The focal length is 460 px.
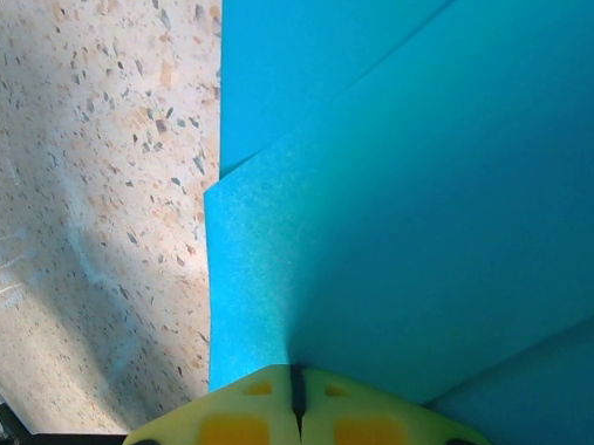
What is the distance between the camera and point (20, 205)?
0.178 metres

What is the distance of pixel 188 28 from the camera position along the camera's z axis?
0.077m

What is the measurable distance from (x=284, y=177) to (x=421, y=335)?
0.032m

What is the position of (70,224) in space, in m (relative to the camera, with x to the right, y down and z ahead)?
(-0.074, 0.001, 0.149)

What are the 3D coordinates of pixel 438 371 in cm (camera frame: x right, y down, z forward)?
(2.1, 2.2, 6.8)

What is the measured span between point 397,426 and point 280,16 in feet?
0.202

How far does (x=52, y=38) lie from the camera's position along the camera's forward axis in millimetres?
110

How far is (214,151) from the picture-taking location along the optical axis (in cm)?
8.5

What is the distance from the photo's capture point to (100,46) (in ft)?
0.317

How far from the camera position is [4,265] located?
23.6cm

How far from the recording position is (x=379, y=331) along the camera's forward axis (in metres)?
0.073

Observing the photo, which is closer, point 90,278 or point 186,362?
point 186,362

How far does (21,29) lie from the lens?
119mm

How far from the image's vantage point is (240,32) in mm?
69

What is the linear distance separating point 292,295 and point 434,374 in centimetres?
2.8

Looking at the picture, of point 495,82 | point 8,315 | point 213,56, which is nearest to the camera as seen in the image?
point 495,82

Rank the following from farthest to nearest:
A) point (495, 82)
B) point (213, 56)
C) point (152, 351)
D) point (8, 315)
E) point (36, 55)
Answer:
point (8, 315) > point (152, 351) > point (36, 55) > point (213, 56) > point (495, 82)

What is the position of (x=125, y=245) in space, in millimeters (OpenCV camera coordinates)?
(-47, 6, 127)

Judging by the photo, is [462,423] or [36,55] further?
[36,55]

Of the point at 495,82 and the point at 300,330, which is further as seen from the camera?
the point at 300,330

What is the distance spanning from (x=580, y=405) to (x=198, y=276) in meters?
0.077

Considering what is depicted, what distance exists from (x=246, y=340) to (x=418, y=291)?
0.048 meters

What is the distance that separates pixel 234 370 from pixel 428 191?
7.1cm
